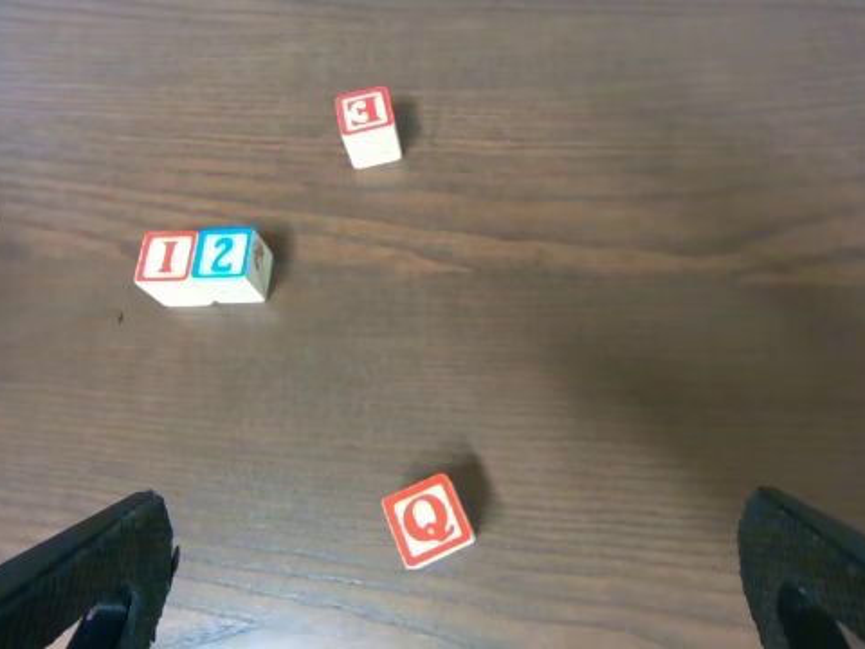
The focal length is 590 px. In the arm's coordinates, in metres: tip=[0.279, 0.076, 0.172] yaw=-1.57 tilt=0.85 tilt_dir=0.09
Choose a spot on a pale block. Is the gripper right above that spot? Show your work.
Pale block: at (233, 255)
Where the gripper would land: (488, 567)
Gap right in the image ≈ -0.126 m
Gap up in the image ≈ 0.146 m
Image right, in the arm's axes = (cos(yaw), sin(yaw)) = (cos(-1.57), sin(-1.57)) = (0.001, -1.000)
Image up, in the arm's axes = (-sin(yaw), cos(yaw)) = (1.000, 0.001)
Move = gap right × image right + gap up × image up = -0.126 × (0.001, -1.000) + 0.146 × (1.000, 0.001) = (0.146, 0.126) m
New position = tip + move = (0.279, 0.076) + (0.146, 0.126) = (0.425, 0.202) m
Length of the move = √(0.146² + 0.126²) = 0.193 m
Lined up (within 0.02 m)? 0.193 ≥ 0.02, so no
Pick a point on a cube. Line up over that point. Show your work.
Cube: at (366, 118)
Where the gripper would land: (488, 567)
Gap right in the image ≈ -0.062 m
Gap up in the image ≈ 0.229 m
Image right, in the arm's axes = (cos(yaw), sin(yaw)) = (cos(-1.57), sin(-1.57)) = (0.001, -1.000)
Image up, in the arm's axes = (-sin(yaw), cos(yaw)) = (1.000, 0.001)
Move = gap right × image right + gap up × image up = -0.062 × (0.001, -1.000) + 0.229 × (1.000, 0.001) = (0.229, 0.062) m
New position = tip + move = (0.279, 0.076) + (0.229, 0.062) = (0.508, 0.138) m
Length of the move = √(0.229² + 0.062²) = 0.237 m
Lined up before the move (within 0.02 m)? 0.237 ≥ 0.02, so no
